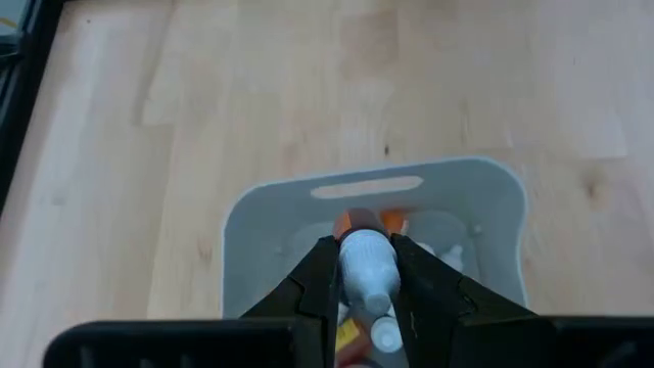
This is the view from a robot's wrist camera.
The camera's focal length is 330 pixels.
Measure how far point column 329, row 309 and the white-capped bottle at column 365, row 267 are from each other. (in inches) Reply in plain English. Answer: Best guess: 0.7 inches.
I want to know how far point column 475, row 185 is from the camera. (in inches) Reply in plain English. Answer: Estimated at 6.8 inches.
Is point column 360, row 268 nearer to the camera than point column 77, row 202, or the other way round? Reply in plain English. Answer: Going with point column 360, row 268.
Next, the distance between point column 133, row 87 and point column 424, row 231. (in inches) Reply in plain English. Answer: It comes to 10.8 inches.
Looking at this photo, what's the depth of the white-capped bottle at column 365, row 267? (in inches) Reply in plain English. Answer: Looks like 3.2 inches.
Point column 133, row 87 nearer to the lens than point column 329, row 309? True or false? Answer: False
